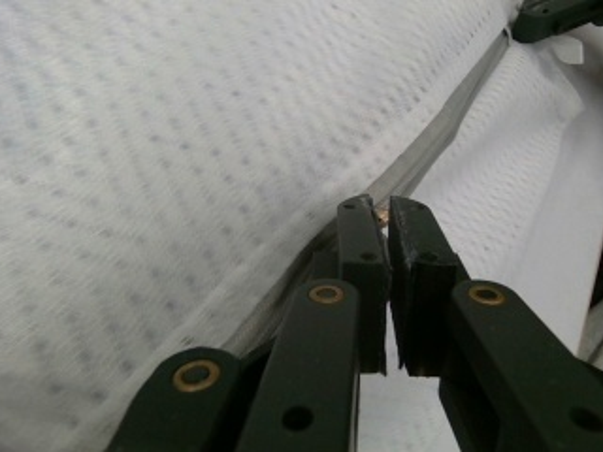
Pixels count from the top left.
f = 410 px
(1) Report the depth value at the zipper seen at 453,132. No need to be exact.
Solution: The depth of the zipper seen at 453,132 is 0.17 meters.
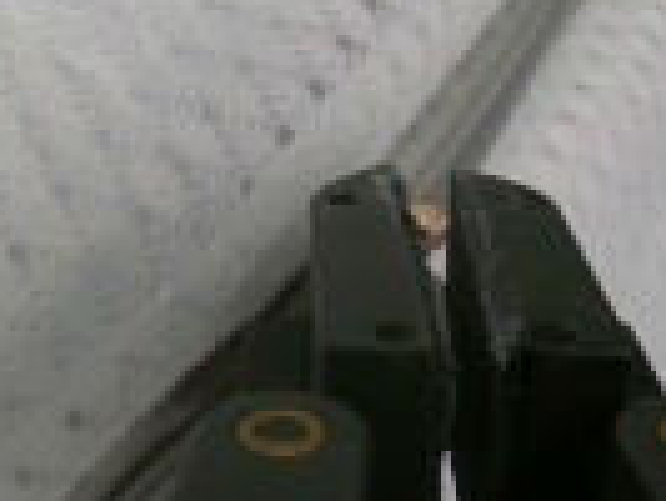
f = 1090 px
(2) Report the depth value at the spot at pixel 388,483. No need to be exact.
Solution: The depth of the spot at pixel 388,483 is 0.08 meters.
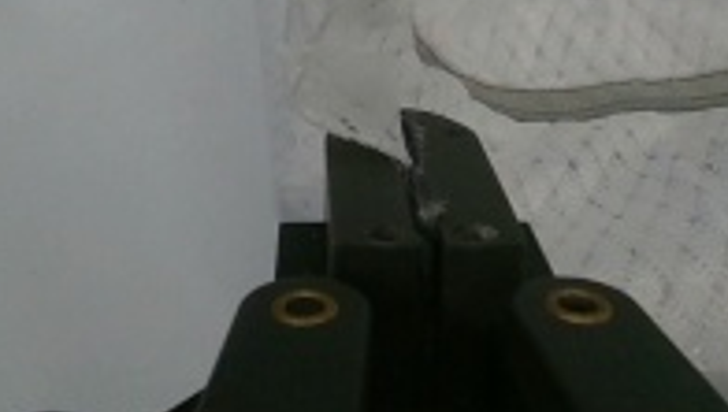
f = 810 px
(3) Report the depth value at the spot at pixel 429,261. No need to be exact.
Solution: The depth of the spot at pixel 429,261 is 0.09 meters.
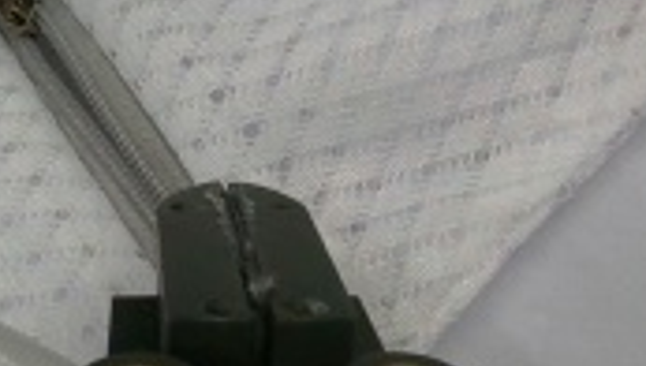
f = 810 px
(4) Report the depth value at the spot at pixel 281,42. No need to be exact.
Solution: The depth of the spot at pixel 281,42 is 0.13 meters.
